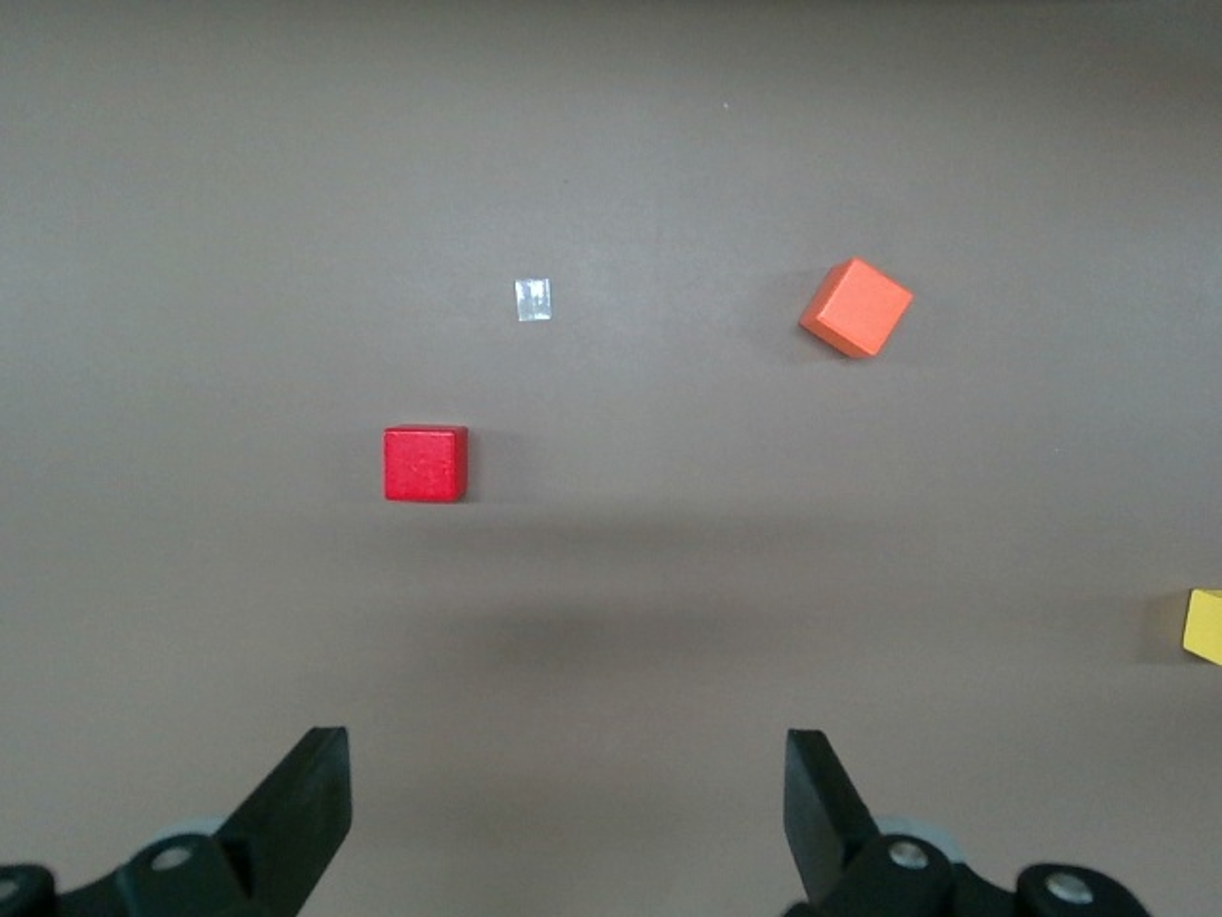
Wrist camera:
Which would a vertical shutter slit moving right-to-left across the frame expose first, the orange-red cube located at [854, 310] or the red block located at [422, 457]?
the orange-red cube
If the red block located at [422, 457] were pushed a little toward the right edge of the frame, would it get farther from the centre?
no
Which side edge of the image is the orange-red cube located at [854, 310] close to, left or right?
right
